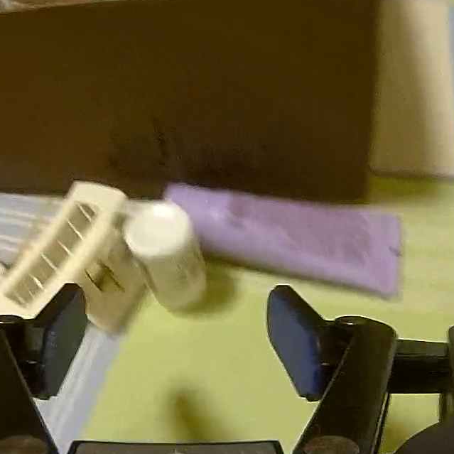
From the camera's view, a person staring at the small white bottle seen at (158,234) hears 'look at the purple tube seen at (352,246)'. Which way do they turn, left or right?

right

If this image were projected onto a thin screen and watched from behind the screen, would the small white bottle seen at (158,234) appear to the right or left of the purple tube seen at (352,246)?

right

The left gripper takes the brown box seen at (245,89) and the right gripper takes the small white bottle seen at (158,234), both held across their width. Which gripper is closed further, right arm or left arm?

right arm

